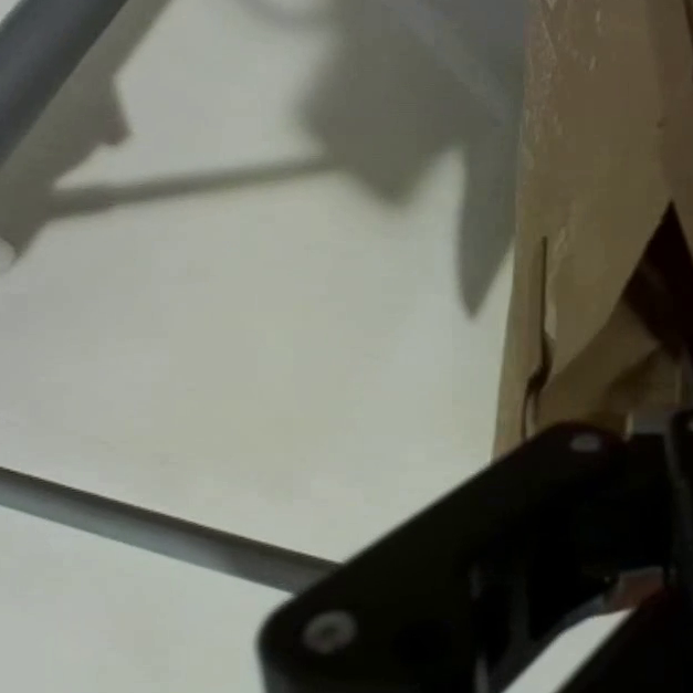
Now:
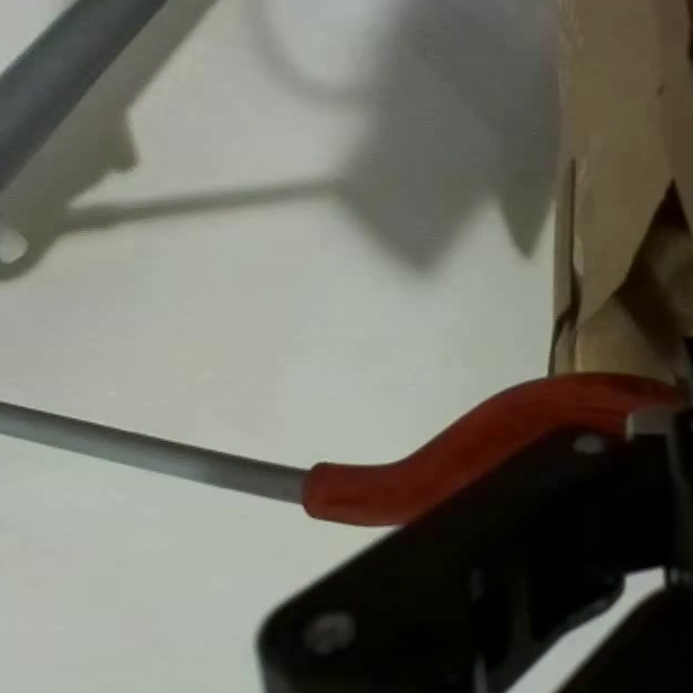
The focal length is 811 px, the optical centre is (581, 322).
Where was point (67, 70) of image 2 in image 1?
[49, 47]
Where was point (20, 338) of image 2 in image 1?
[8, 336]
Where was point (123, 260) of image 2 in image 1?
[117, 245]
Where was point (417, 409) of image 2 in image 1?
[434, 397]
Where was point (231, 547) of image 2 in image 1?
hidden
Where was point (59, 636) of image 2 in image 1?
[65, 658]
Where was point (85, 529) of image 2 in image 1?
[89, 542]
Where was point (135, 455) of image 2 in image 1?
[153, 537]
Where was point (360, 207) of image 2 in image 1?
[369, 179]
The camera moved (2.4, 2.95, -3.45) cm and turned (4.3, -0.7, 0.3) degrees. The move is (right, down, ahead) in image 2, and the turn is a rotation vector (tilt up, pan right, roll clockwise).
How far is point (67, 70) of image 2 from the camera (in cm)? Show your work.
Match in image 1: (49, 47)
Lens distortion: small
Corrected for the turn = (49, 47) rotated by (-4.3, 0.7, -0.3) degrees = (73, 118)
Disparity in y = 118 - 70 = 48 px
Pixels from centre = 118 - 322 = -204 px
Depth = (focal length · move down - pixels from centre · move ahead) / disparity = (811 · 2.95 - (-204) · (-3.45)) / 48 = (2392.45 - 703.8) / 48 = 1688.65 / 48 = 35.2 cm
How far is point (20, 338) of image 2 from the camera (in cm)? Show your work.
Match in image 1: (8, 336)
Lens distortion: small
Corrected for the turn = (8, 336) rotated by (-4.3, 0.7, -0.3) degrees = (21, 400)
Disparity in y = 400 - 338 = 62 px
Pixels from centre = 400 - 322 = 78 px
Depth = (focal length · move down - pixels from centre · move ahead) / disparity = (811 · 2.95 - 78 · (-3.45)) / 62 = (2392.45 - (-269.1)) / 62 = 2661.55 / 62 = 42.9 cm
